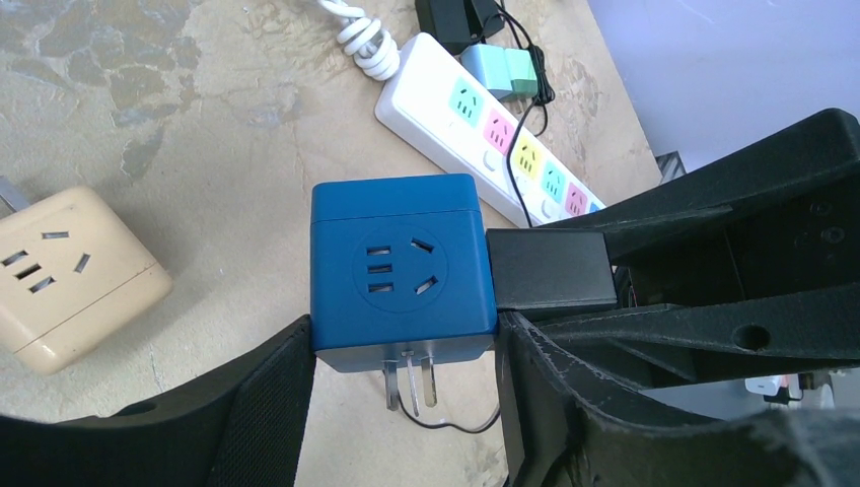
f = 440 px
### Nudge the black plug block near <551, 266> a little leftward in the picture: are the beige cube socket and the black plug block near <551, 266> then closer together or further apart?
closer together

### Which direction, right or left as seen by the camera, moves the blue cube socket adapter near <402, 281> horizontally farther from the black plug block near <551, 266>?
left

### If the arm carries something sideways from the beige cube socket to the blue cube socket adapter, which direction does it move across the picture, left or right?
right

